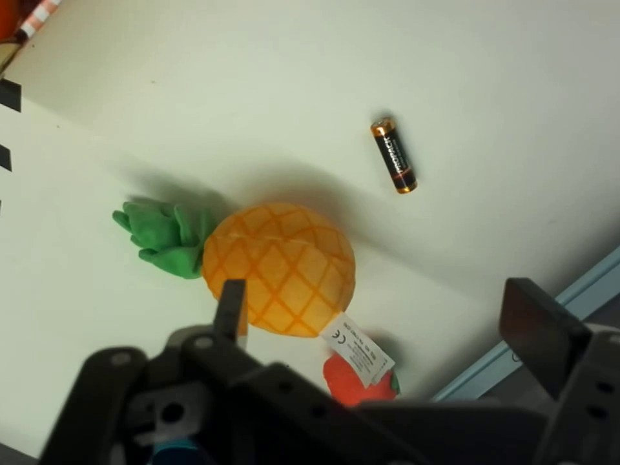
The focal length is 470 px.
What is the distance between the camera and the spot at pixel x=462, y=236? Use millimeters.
334 mm

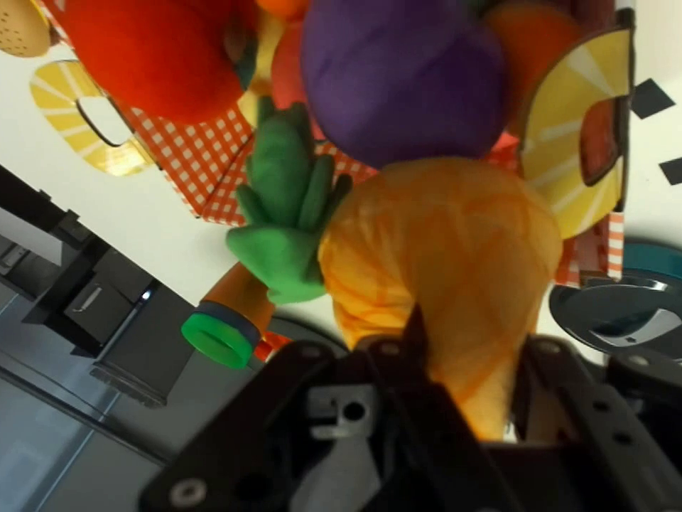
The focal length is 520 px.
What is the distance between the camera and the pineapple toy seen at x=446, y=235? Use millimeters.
137 mm

